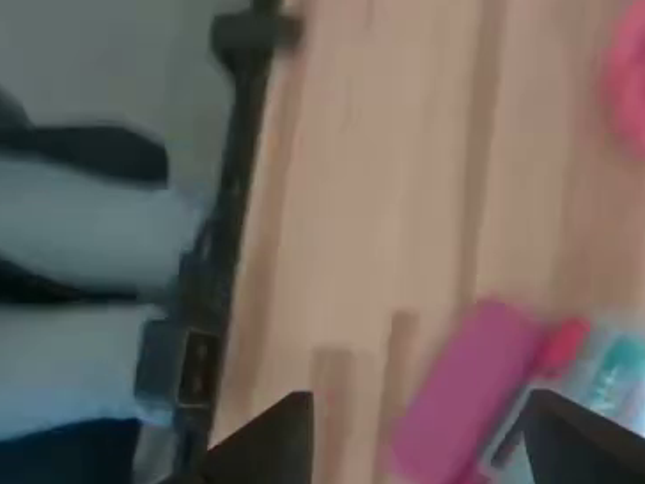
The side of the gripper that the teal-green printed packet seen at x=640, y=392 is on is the right.
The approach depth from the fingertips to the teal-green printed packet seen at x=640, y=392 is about 5.5 inches.
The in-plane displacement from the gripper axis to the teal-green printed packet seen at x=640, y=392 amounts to 4.6 inches to the right and 2.8 inches down.
